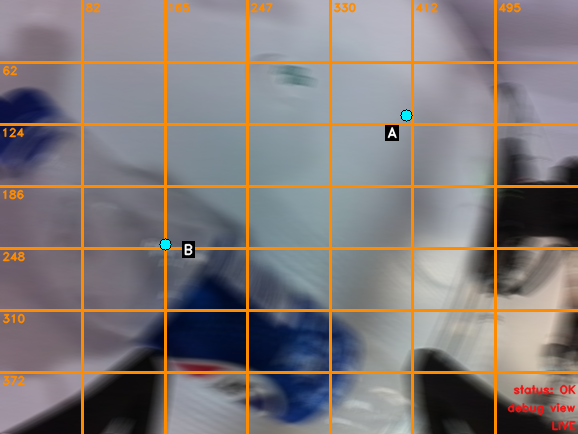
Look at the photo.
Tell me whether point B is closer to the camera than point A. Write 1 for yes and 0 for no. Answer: 1
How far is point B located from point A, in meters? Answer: Just about 0.207 m.
